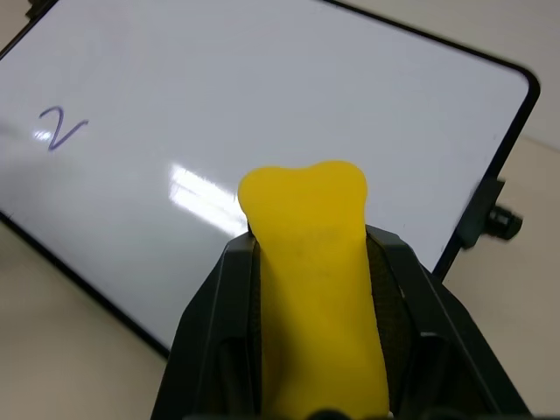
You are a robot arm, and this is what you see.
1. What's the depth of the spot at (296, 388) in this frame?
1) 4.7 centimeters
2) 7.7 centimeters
2)
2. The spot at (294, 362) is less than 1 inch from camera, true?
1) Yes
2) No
2)
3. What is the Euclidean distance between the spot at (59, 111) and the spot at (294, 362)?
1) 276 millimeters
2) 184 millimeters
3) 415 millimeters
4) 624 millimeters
2)
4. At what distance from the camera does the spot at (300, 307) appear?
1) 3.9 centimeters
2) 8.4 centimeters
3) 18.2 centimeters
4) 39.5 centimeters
2)
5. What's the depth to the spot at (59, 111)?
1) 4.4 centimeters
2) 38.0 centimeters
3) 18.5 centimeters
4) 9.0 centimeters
3)
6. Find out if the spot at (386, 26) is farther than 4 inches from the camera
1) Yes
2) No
1)
